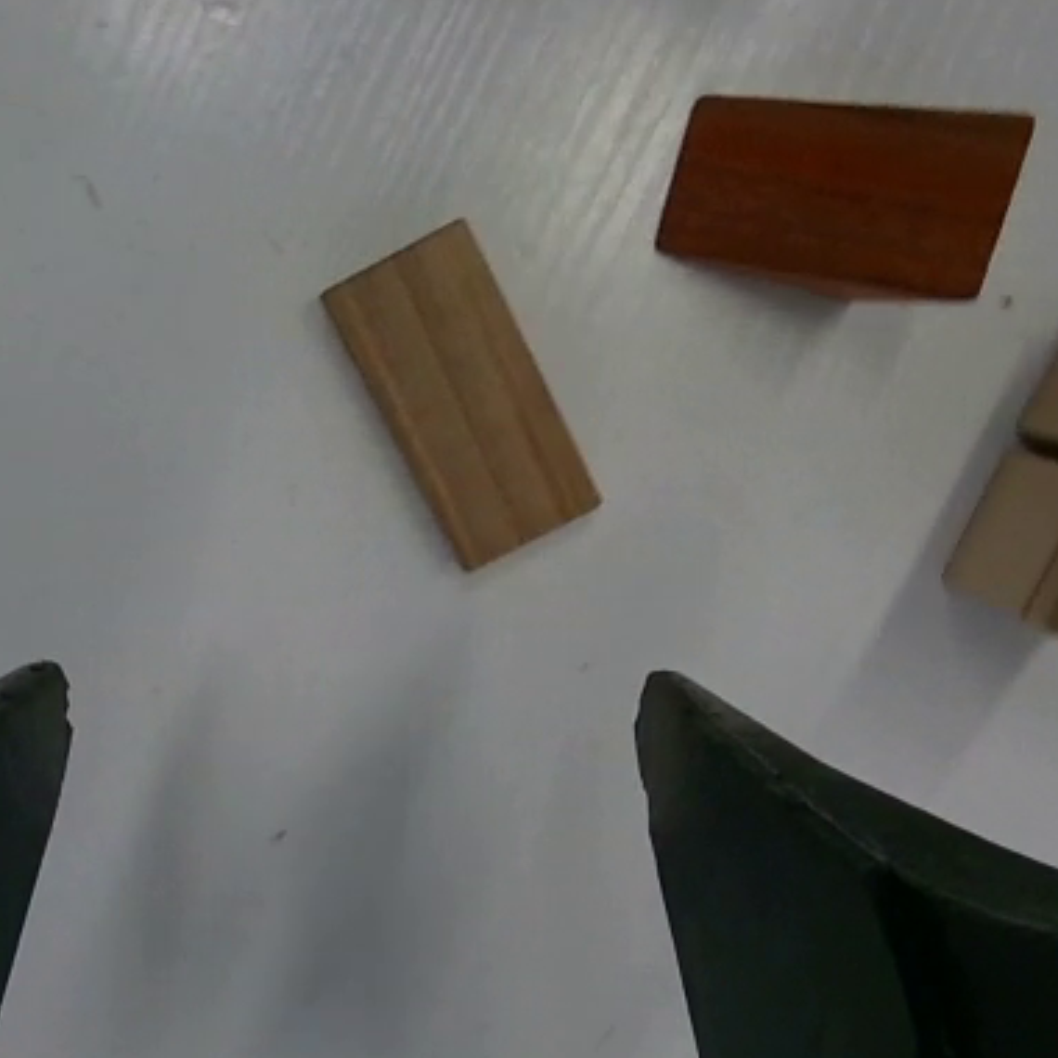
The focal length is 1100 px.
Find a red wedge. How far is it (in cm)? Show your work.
Position in the image: (845, 196)
Endpoints: (670, 188), (1006, 210)
Apparent span = √((1006 − 670)² + (210 − 188)²) = 337 px
True span ≈ 5.8 cm
Distance = focal length × true span / apparent span = 1100 × 5.8 / 337 = 18.9 cm
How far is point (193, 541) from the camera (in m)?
0.222
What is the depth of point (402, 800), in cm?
23.7
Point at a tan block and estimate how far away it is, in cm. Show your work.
Position in the image: (460, 393)
Endpoints: (390, 256), (537, 538)
Apparent span = √((537 − 390)² + (538 − 256)²) = 318 px
True span ≈ 5.9 cm
Distance = focal length × true span / apparent span = 1100 × 5.9 / 318 = 20.4 cm
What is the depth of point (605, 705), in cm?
23.3
